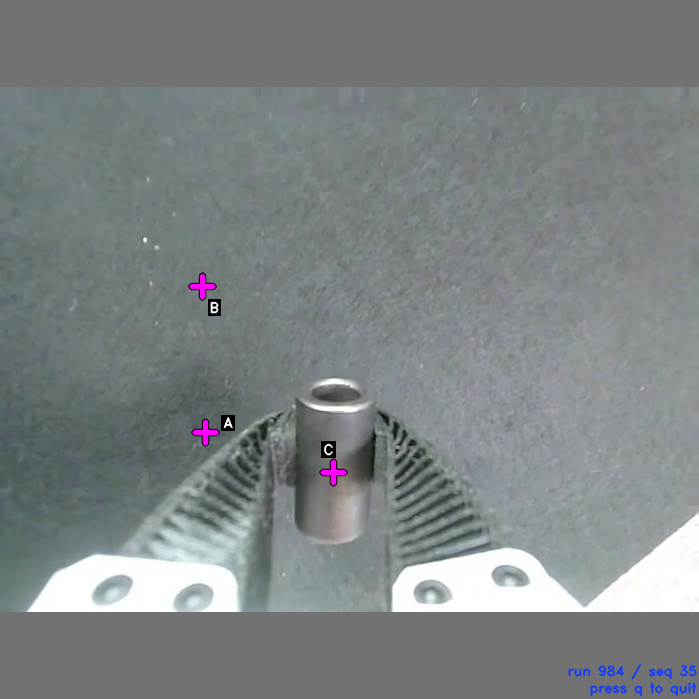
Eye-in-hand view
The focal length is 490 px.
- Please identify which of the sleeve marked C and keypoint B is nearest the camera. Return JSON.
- {"result": "sleeve marked C"}
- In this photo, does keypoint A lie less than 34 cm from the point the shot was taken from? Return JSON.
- {"result": true}
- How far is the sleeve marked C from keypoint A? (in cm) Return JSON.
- {"result_cm": 6.6}
